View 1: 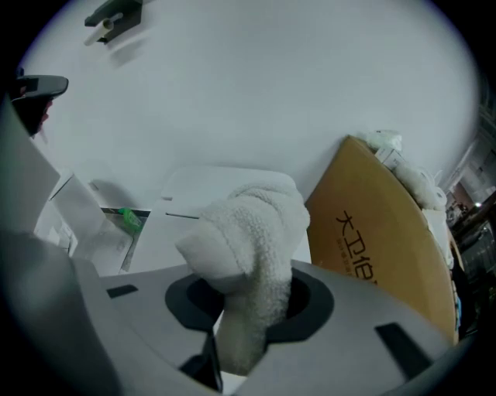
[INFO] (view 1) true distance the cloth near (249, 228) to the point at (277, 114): 0.39 m.
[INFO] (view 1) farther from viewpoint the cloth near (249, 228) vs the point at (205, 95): The point at (205, 95).
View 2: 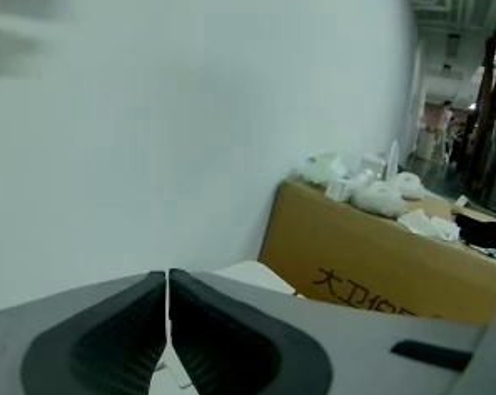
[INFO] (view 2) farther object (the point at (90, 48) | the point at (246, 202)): The point at (246, 202).
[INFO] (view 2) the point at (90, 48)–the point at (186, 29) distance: 0.19 m.
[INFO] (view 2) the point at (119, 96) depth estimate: 0.35 m.
